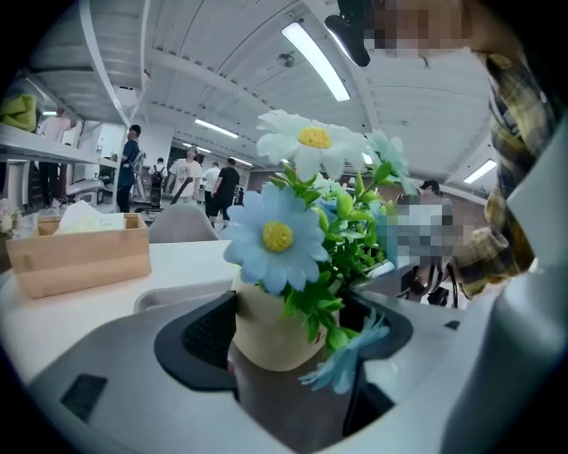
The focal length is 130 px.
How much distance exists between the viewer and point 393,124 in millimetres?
1754

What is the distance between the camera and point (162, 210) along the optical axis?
2.007ft

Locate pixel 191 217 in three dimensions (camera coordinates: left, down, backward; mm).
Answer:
(583, -49, -718)

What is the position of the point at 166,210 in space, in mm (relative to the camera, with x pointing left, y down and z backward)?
(700, -88, -625)

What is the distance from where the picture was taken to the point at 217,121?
3084 millimetres

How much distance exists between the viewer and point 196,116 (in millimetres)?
2772

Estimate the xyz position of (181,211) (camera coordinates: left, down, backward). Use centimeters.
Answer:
(63.6, -8.6, -68.8)

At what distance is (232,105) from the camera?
2333 mm

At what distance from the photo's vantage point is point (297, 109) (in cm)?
225.9

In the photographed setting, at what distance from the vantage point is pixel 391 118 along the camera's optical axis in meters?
1.632

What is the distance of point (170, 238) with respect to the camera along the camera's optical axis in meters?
0.638

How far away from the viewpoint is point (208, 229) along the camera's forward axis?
0.748 meters
